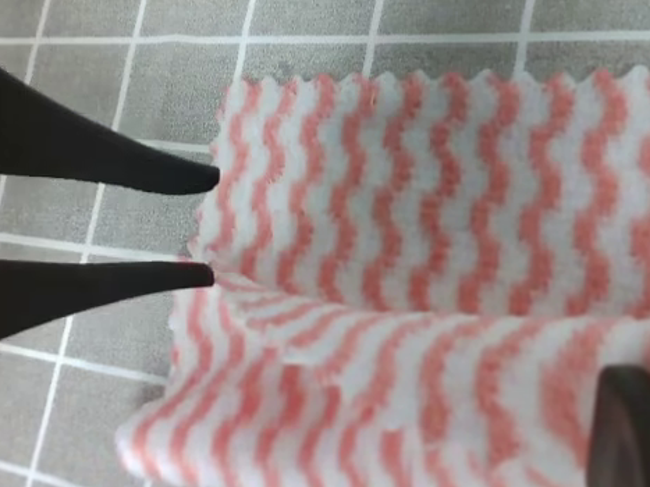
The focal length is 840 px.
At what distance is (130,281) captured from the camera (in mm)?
177

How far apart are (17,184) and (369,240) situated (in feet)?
0.486

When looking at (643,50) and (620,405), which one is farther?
(643,50)

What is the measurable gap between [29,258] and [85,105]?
59mm

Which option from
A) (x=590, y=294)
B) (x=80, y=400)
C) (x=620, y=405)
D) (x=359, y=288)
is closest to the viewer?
(x=620, y=405)

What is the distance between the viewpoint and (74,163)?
6.85 inches

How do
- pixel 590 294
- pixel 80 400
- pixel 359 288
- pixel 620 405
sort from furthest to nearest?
1. pixel 80 400
2. pixel 359 288
3. pixel 590 294
4. pixel 620 405

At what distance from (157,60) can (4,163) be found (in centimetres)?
14.4

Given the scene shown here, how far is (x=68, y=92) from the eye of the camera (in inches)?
12.47

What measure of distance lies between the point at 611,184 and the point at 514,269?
1.30 inches

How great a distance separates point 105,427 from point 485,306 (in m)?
0.133

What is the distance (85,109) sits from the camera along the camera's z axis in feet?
1.021

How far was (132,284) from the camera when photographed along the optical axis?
0.178 m

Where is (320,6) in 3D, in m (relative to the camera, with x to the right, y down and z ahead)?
(-0.001, -0.077, 0.277)

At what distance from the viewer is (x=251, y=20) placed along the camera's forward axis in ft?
0.944

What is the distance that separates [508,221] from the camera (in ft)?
0.754

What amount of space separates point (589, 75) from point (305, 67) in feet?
0.294

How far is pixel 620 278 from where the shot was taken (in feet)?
0.705

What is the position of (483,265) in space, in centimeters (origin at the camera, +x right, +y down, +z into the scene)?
(4.3, 0.6, 22.9)

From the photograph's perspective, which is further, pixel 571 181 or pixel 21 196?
pixel 21 196

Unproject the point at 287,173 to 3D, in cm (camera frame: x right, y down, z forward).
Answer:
(-1.2, -2.2, 26.5)

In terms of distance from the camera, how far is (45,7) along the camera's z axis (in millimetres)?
331
